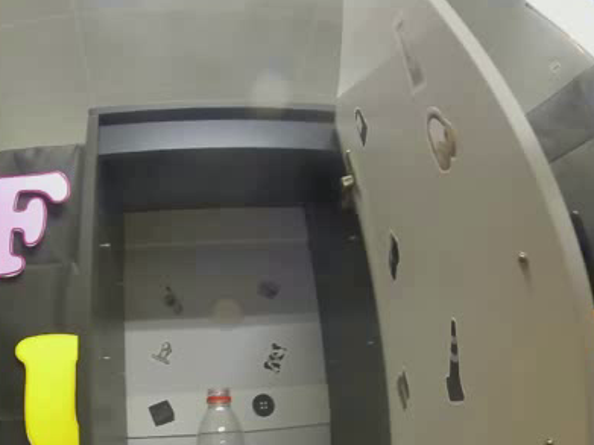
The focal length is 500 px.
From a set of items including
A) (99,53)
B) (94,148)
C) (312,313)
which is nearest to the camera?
(94,148)

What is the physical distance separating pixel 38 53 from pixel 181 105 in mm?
2526

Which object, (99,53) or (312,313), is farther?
(99,53)

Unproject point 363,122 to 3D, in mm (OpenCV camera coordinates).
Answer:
(89, -145, 603)

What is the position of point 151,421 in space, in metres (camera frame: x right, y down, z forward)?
(-0.228, 0.365, 0.693)

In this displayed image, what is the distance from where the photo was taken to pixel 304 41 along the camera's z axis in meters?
2.698

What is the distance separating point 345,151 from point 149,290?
43.6 cm

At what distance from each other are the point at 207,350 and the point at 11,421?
512 mm

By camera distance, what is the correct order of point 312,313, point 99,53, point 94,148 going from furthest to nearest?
1. point 99,53
2. point 312,313
3. point 94,148

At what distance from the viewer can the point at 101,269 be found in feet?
1.913

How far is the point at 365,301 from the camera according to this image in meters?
0.644

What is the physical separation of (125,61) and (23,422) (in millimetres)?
2530

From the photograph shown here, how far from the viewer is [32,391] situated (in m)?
0.858

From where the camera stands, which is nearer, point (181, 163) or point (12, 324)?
point (181, 163)

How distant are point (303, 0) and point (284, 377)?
7.744ft

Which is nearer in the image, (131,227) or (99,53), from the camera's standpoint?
(131,227)

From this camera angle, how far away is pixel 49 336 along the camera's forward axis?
0.950 meters

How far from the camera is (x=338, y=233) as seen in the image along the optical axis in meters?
0.745

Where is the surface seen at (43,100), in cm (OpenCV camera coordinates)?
(-163.2, -102.3, 288.4)

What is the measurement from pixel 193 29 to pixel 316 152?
224.7 centimetres

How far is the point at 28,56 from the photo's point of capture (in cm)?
253.5

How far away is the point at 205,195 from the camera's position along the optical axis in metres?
0.825

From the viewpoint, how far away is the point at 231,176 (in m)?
0.763
